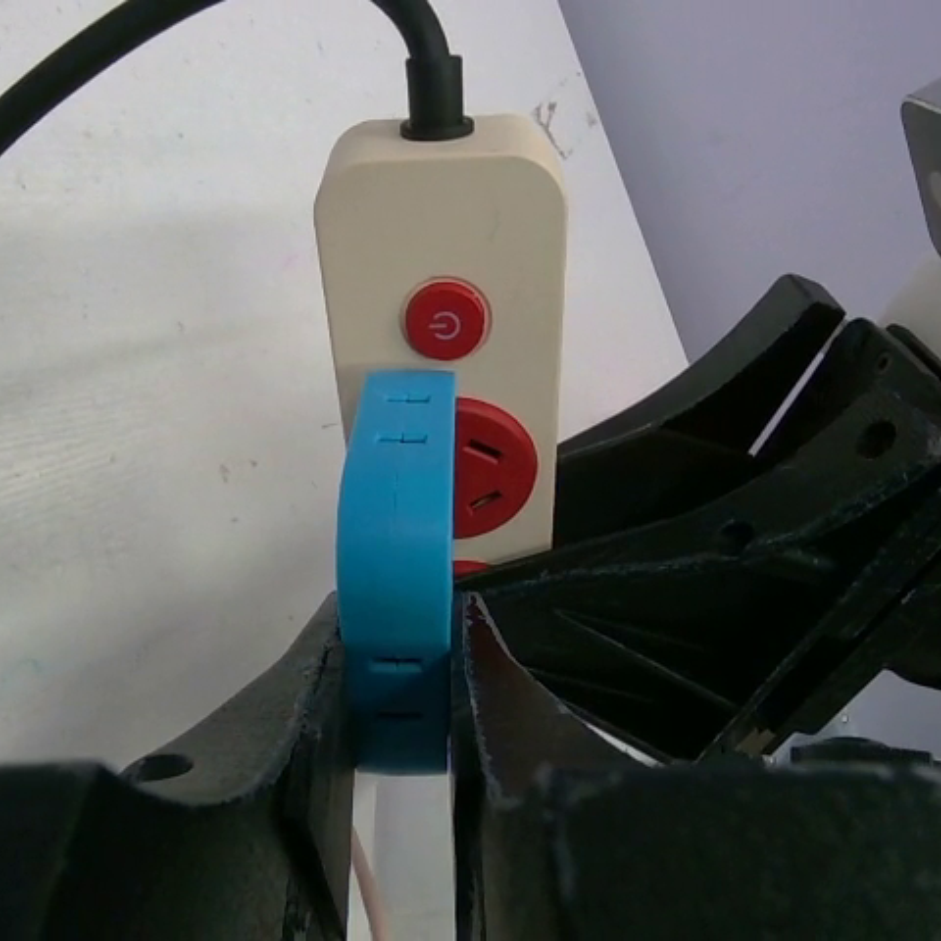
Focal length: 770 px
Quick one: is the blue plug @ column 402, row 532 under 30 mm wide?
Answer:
yep
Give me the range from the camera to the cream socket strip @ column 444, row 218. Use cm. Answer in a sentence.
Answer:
Seen from the camera, the cream socket strip @ column 444, row 218 lies at a depth of 13.3 cm.
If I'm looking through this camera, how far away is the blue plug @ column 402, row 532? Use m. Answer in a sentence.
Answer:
Looking through the camera, the blue plug @ column 402, row 532 is about 0.108 m away.
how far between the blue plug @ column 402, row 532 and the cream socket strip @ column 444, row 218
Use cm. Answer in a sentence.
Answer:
Going straight from the blue plug @ column 402, row 532 to the cream socket strip @ column 444, row 218 covers 5.9 cm.
